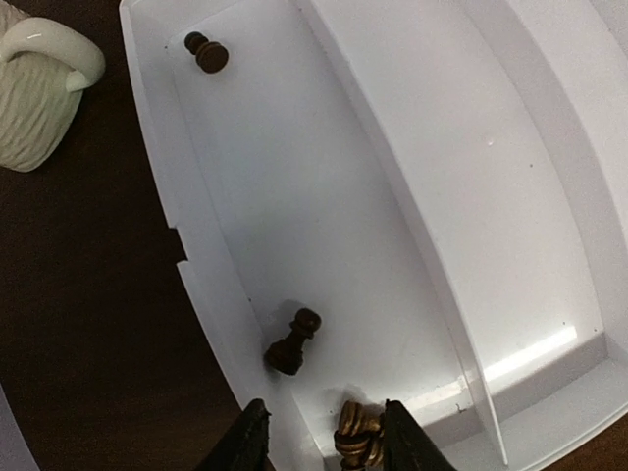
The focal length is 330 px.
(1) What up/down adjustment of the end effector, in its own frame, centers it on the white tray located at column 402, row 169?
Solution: It's 6.0 centimetres up.
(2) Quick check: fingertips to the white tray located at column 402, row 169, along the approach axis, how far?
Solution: That'd be 7.5 centimetres.
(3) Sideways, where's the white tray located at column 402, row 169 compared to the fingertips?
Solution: Approximately 3.2 centimetres right.
